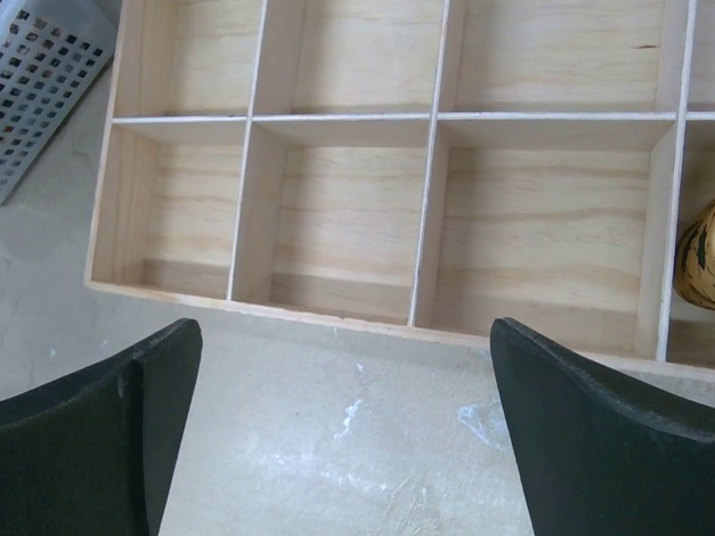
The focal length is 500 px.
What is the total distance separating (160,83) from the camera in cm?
36.0

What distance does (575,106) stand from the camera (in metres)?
0.274

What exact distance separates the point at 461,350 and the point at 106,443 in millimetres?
224

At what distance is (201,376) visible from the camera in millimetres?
344

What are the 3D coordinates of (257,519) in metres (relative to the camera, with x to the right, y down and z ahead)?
(-0.066, 0.166, 0.321)

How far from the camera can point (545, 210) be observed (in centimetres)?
27.4

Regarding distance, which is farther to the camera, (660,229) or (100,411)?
(660,229)

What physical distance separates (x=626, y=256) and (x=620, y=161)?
5.0 centimetres

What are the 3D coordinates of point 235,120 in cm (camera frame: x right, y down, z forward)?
(-7.2, -8.7, 29.3)

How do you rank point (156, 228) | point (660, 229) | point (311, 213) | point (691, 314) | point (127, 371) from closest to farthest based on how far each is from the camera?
point (127, 371), point (660, 229), point (691, 314), point (311, 213), point (156, 228)

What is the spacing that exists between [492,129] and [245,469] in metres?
0.261

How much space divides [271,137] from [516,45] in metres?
0.154

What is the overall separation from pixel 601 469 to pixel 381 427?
224 mm

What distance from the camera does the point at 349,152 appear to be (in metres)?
0.317

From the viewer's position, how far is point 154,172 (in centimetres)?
36.2

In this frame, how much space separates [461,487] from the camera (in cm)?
28.0

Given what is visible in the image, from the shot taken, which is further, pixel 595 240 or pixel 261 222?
pixel 261 222

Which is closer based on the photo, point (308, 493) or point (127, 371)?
point (127, 371)

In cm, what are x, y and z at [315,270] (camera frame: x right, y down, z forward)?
(-2.7, 0.2, 31.8)

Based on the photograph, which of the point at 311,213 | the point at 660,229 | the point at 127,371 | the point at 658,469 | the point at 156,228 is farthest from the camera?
the point at 156,228

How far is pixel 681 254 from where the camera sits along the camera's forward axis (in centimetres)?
23.2

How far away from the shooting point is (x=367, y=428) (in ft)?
0.989

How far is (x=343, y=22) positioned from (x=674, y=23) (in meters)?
0.188
